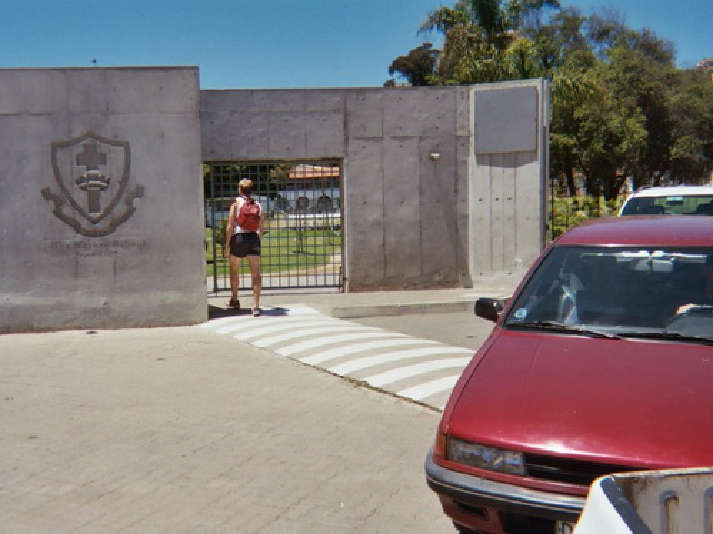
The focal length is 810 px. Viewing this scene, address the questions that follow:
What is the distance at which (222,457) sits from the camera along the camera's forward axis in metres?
5.62

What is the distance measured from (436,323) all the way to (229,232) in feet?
10.4

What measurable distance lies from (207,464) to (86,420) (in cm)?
157

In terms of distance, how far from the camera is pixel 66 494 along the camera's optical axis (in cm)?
489

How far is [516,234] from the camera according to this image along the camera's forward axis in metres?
13.5

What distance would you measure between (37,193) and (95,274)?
1.26 m

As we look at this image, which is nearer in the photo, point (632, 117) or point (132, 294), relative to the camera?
point (132, 294)

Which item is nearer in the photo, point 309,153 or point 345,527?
point 345,527

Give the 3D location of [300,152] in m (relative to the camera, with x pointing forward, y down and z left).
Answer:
(12.90, -1.83, 0.89)

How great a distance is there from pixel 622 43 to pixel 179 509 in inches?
1757

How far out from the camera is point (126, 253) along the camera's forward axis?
10509mm

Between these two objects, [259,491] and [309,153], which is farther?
[309,153]

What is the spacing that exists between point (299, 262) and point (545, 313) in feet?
34.1

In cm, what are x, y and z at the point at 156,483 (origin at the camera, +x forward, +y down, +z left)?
(510, 137, 127)

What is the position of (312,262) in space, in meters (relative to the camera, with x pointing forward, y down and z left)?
(15.55, -0.10, 0.85)

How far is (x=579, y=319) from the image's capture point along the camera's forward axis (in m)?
4.76

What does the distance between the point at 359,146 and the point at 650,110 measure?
28225 mm

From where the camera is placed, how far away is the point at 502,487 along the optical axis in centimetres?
355

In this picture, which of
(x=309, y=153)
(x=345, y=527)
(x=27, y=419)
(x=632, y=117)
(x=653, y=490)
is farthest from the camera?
(x=632, y=117)

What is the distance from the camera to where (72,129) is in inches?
406

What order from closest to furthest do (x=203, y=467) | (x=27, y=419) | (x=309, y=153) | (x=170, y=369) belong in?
(x=203, y=467) < (x=27, y=419) < (x=170, y=369) < (x=309, y=153)

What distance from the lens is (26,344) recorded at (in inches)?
381

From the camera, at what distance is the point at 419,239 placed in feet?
43.8
